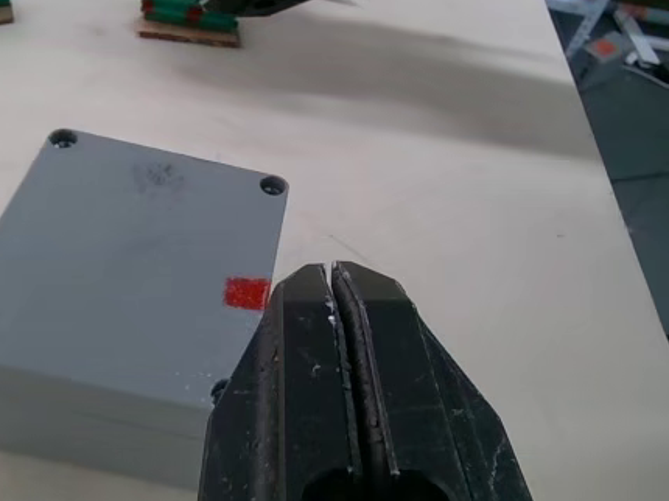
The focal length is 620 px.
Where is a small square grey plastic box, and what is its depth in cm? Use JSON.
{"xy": [106, 304], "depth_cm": 13.9}
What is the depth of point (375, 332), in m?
0.072
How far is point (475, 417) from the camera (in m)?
0.064
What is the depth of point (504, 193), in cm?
27.3
